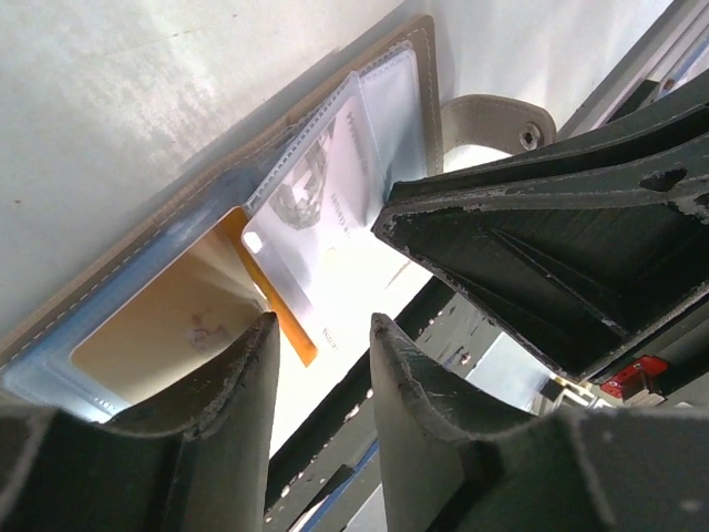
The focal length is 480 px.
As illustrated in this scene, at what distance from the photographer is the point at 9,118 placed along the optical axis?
0.268ft

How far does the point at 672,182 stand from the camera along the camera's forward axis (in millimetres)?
117

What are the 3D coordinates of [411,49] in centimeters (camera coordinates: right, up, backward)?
(1.6, 6.3, -14.0)

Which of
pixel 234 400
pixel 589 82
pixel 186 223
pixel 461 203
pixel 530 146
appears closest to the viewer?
pixel 234 400

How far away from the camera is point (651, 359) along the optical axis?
0.462 feet

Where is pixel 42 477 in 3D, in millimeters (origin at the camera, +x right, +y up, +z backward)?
(-21, -14, -30)

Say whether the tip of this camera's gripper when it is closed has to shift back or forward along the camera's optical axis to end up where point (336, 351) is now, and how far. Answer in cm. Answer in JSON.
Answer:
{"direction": "forward", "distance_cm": 5.8}

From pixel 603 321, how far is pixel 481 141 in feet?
0.278

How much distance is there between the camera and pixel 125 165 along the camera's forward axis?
4.00 inches

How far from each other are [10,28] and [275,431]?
6.87 inches

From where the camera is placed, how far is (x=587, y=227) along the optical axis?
138 millimetres

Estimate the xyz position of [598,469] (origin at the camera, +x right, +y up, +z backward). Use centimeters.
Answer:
(1.6, -1.3, -3.2)

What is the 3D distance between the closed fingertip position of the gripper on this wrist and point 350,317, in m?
0.049

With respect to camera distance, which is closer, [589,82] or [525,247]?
[525,247]

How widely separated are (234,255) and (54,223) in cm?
4.5

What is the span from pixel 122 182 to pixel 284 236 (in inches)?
1.84

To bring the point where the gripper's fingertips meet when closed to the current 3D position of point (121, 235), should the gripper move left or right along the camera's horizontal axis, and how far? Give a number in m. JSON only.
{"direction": "left", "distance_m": 0.045}

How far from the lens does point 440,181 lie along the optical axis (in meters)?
0.157

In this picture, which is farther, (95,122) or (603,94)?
(603,94)

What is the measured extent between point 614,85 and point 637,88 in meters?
0.050

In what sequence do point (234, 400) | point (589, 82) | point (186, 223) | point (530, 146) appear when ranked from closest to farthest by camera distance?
point (234, 400), point (186, 223), point (530, 146), point (589, 82)

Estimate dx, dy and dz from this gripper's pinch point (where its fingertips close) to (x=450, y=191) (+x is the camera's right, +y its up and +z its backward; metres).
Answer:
(0.040, 0.042, -0.005)

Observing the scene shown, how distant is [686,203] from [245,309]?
4.67 inches

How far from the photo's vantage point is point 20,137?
84mm

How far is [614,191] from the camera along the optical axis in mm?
125

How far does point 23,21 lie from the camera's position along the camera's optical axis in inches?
3.03

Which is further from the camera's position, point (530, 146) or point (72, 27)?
point (530, 146)
